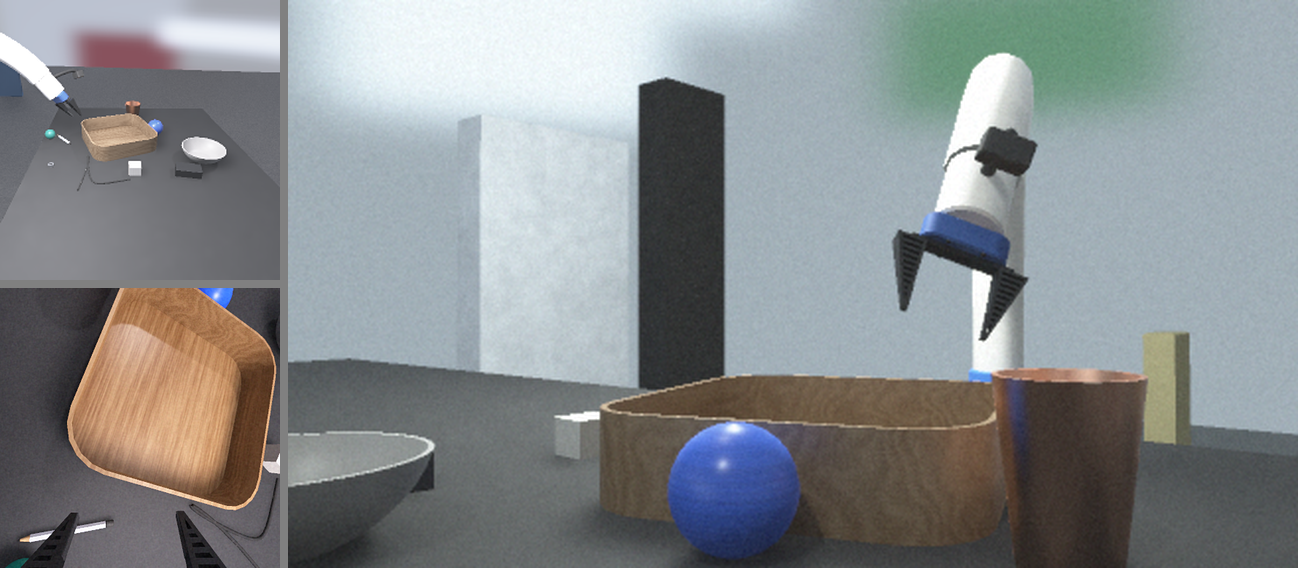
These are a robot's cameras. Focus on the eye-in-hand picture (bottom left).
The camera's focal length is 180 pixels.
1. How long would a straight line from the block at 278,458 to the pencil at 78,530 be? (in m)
0.32 m.
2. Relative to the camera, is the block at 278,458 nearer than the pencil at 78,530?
No.
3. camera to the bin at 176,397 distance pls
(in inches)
11 in.
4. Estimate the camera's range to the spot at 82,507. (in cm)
22 cm.
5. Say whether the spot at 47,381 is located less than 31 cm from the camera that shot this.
Yes.
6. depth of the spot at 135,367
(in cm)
26 cm.
